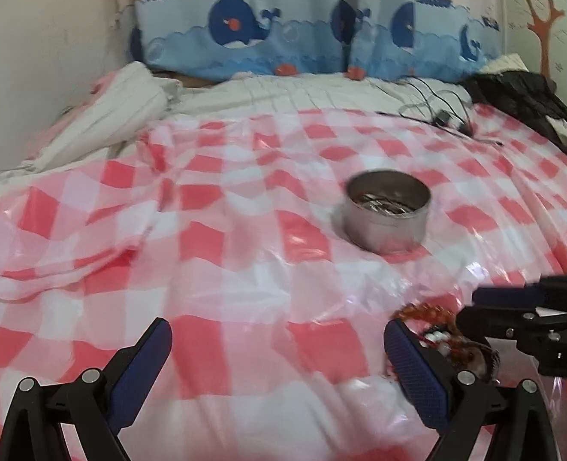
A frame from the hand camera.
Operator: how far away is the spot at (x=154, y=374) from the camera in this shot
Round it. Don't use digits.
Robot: nine centimetres
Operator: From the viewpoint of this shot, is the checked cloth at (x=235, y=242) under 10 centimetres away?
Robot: no
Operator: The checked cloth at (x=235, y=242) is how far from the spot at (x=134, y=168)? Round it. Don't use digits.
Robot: twenty-eight centimetres
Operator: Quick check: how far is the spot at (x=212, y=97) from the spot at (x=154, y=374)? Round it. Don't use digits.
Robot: eighty-three centimetres
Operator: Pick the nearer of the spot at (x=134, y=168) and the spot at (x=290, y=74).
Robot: the spot at (x=134, y=168)
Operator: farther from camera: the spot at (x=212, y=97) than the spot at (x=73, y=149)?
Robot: yes
